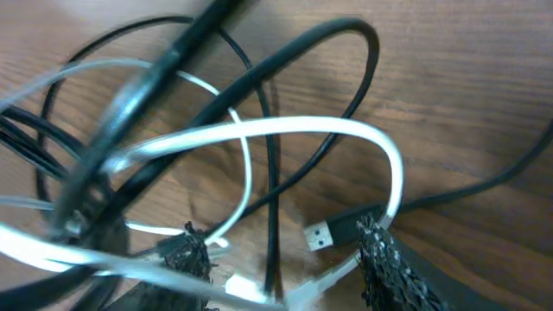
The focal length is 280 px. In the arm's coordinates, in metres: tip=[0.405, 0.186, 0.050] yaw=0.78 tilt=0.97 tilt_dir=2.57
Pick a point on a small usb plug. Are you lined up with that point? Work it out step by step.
Small usb plug: at (321, 233)
Spot straight below the gripper: (307, 275)
Gap right in the image ≈ 0.008 m
Gap up in the image ≈ 0.020 m
Image right, in the arm's axes = (cos(yaw), sin(yaw)) = (cos(0.78), sin(0.78)) = (0.711, 0.703)
Image up, in the arm's axes = (-sin(yaw), cos(yaw)) = (-0.703, 0.711)
Move = gap right * image right + gap up * image up = 0.008 * (0.711, 0.703) + 0.020 * (-0.703, 0.711) = (-0.008, 0.020) m
Goal = tip + move = (0.405, 0.186) + (-0.008, 0.020) = (0.397, 0.206) m
Length of the move = sqrt((-0.008)^2 + 0.020^2) = 0.022 m
Lined up (within 0.02 m)? 0.022 >= 0.02, so no
